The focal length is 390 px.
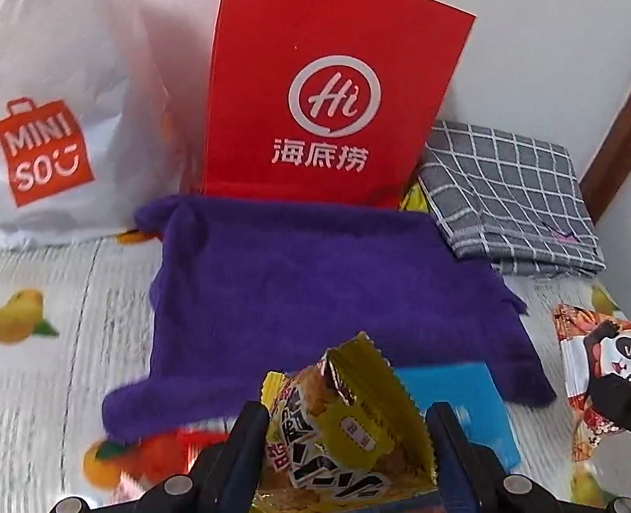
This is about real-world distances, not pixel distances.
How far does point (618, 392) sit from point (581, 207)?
22.10 inches

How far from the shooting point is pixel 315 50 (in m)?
0.300

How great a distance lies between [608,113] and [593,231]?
246mm

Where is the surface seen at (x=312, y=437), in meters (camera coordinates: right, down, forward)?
(-0.001, 0.048, 0.094)

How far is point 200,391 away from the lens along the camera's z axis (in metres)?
0.234

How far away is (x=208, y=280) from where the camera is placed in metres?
0.342

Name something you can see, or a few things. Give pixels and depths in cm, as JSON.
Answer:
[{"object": "yellow snack packet", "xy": [347, 429], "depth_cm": 9.4}]

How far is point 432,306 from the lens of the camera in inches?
14.74

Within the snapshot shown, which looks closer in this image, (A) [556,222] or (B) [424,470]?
(B) [424,470]

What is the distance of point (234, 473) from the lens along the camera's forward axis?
0.259 feet

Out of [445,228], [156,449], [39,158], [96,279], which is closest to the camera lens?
[156,449]

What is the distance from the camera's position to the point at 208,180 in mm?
378

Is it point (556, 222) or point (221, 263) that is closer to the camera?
point (221, 263)

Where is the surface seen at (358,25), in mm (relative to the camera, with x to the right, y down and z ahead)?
(32, -201, 289)

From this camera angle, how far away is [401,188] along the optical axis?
1.423 feet

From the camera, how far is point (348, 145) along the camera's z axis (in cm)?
37.6

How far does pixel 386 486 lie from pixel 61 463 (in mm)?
232

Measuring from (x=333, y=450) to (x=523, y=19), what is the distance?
0.577 meters
